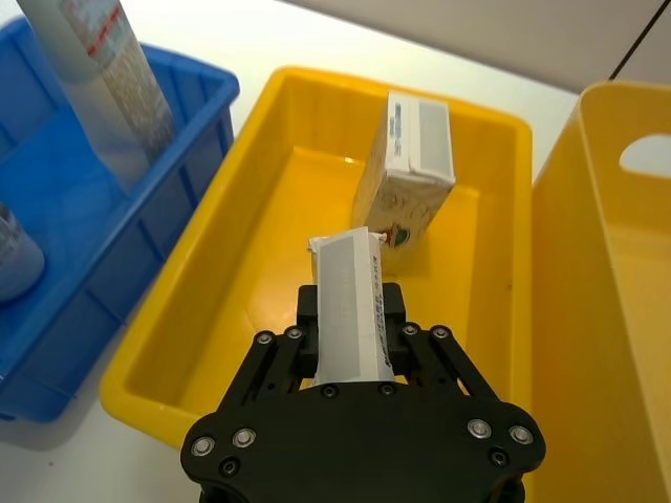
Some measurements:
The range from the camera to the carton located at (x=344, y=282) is 0.16 m.
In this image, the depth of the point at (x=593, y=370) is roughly 0.16 m.
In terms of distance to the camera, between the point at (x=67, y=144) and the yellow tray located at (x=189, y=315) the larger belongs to the point at (x=67, y=144).
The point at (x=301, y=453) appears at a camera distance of 0.10 m.
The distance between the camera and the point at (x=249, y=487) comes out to 0.09 m.
